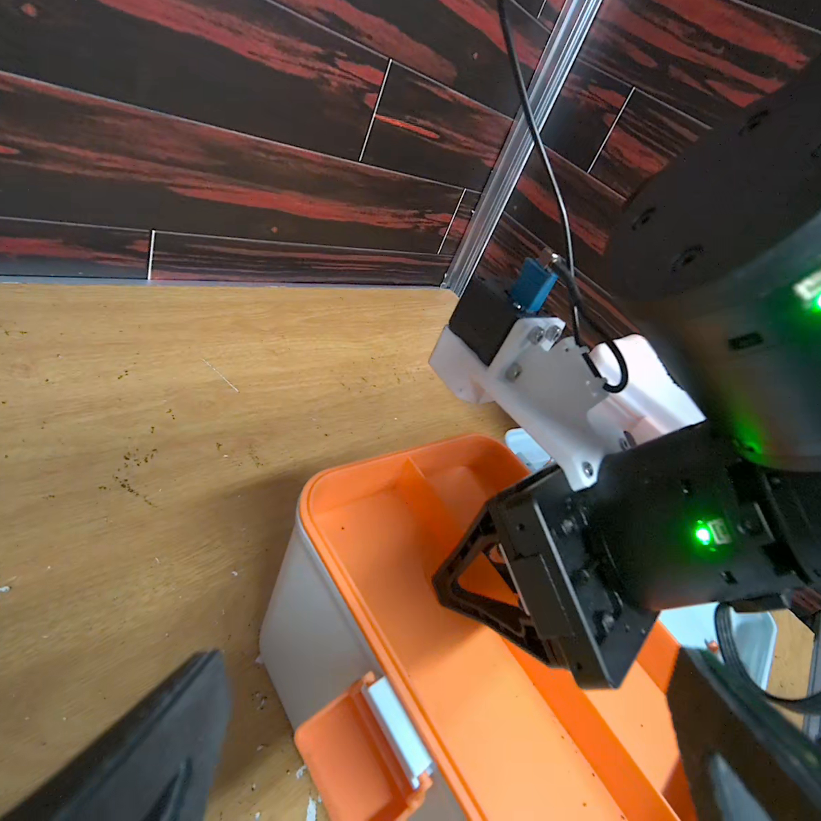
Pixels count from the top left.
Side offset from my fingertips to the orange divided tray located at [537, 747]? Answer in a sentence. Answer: Measured left/right from the fingertips, the orange divided tray located at [537, 747] sits 4.2 centimeters to the right.
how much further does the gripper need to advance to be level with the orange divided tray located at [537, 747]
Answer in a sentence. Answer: The approach depth from the fingertips to the orange divided tray located at [537, 747] is about 5.8 centimeters.
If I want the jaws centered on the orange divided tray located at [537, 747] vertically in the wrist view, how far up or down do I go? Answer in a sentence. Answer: In the eye-in-hand camera, the up/down gap between the gripper's aim and the orange divided tray located at [537, 747] is 12.8 centimeters down.
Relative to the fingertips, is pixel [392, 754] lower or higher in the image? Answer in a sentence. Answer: In the image, pixel [392, 754] appears lower than the fingertips.
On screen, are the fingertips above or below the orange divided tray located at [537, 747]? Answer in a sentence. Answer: The fingertips appear above the orange divided tray located at [537, 747] in the frame.
